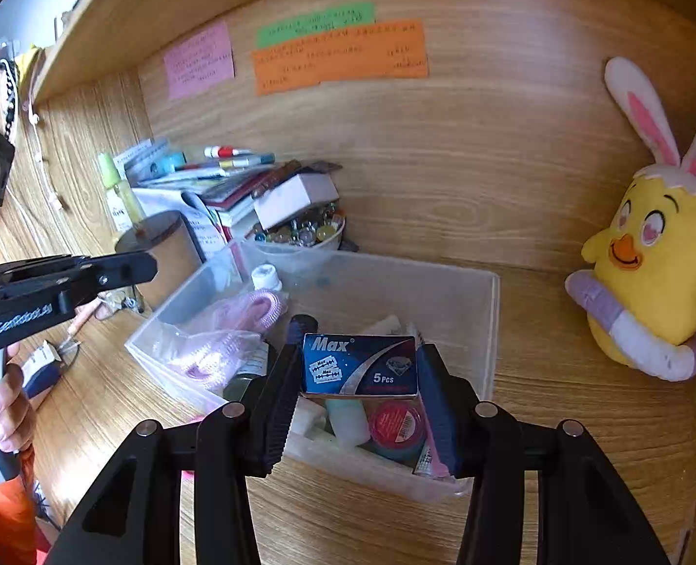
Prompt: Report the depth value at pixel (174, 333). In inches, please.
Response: 8.2

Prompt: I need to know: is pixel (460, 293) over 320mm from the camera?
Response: no

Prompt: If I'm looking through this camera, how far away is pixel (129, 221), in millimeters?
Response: 299

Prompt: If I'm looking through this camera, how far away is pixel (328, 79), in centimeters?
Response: 27.4

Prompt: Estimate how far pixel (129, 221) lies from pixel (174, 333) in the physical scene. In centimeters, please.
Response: 20.0

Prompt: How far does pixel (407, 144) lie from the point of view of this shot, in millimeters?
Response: 292

